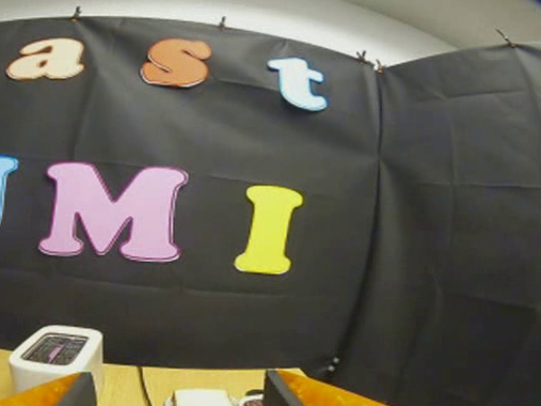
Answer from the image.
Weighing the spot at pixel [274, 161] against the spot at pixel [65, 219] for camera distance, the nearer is the spot at pixel [65, 219].
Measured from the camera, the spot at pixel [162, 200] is 74.5 cm away.
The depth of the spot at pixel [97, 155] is 69.9 cm.
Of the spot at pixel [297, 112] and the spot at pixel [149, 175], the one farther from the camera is the spot at pixel [297, 112].
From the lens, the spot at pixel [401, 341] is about 81.4 cm away.
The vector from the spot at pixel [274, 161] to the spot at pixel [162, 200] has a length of 31.9 cm.
